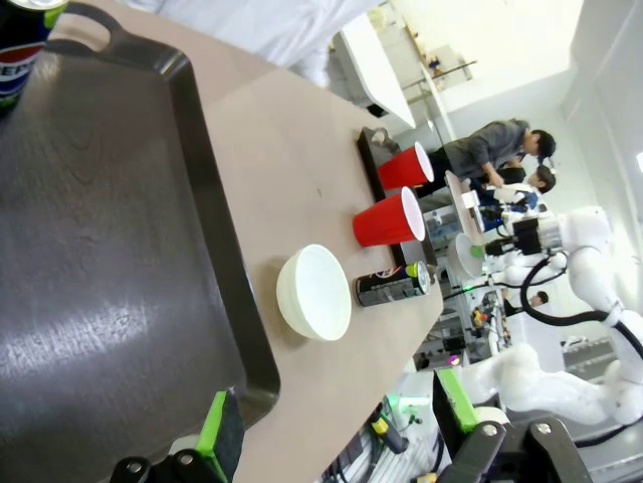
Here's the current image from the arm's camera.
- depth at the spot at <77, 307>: 222 mm
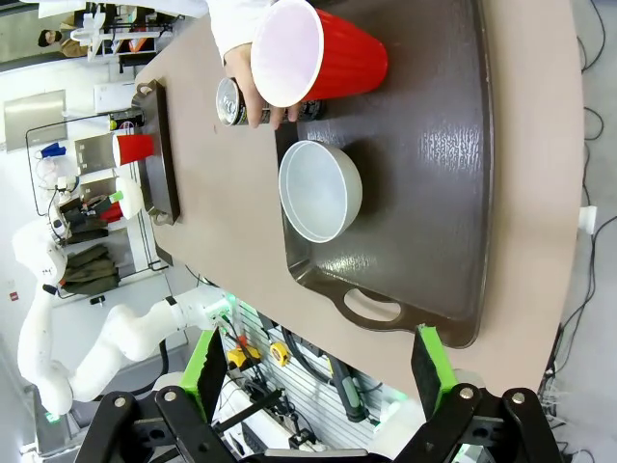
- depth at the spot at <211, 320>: 1096 mm
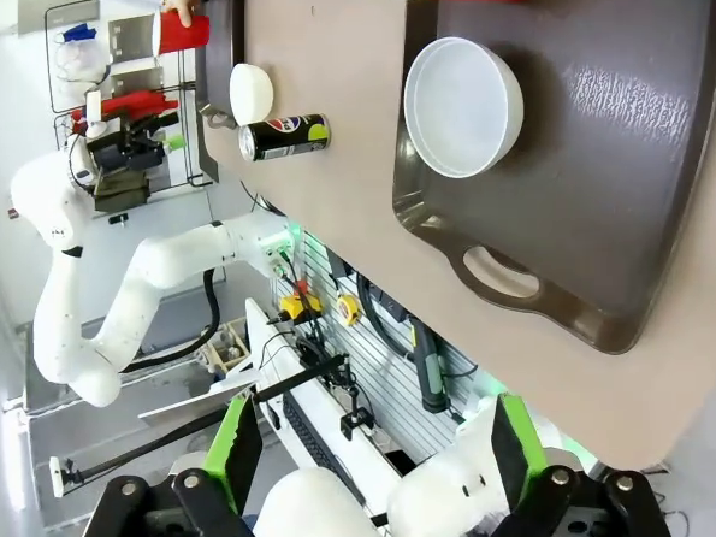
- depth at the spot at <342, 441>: 1109 mm
